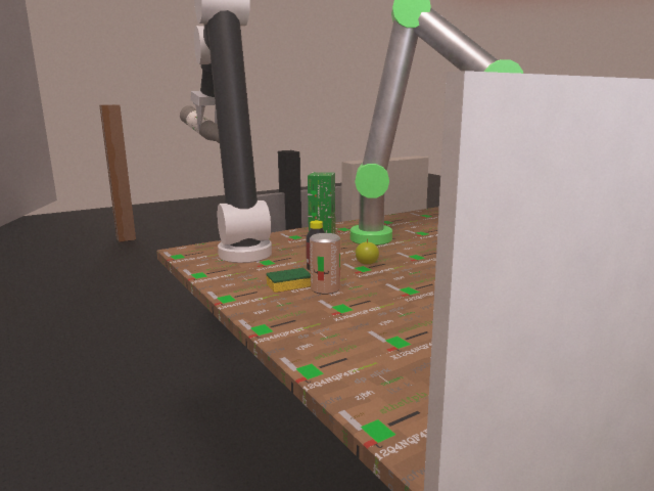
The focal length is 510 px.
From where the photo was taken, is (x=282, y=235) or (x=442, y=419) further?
(x=282, y=235)

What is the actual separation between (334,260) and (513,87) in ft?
2.29

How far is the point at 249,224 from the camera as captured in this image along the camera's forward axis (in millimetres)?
1309

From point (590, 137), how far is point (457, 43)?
857mm

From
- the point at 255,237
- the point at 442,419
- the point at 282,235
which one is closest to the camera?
the point at 442,419

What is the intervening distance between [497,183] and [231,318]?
0.67 meters

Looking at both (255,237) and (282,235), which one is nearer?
(255,237)

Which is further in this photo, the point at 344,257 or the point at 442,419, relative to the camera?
the point at 344,257

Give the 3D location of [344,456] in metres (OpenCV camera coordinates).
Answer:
(0.056, 0.661, 1.595)

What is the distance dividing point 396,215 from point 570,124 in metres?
1.36

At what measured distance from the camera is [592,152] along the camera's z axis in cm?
50.2

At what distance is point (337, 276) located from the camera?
3.614 feet

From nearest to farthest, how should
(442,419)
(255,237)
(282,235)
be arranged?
(442,419)
(255,237)
(282,235)

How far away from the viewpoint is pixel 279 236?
156.1cm

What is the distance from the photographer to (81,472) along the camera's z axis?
1562mm

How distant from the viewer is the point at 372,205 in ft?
4.76

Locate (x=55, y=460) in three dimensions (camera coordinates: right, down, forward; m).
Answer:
(-0.836, 0.664, 1.613)

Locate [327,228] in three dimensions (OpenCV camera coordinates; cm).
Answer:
(0.2, -4.9, 147.2)

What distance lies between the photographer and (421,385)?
75.2cm

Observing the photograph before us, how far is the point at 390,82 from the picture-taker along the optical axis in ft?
4.44

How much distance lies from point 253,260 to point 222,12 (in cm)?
61.4

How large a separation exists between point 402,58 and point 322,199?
435 mm

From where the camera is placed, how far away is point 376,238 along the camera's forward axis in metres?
1.45
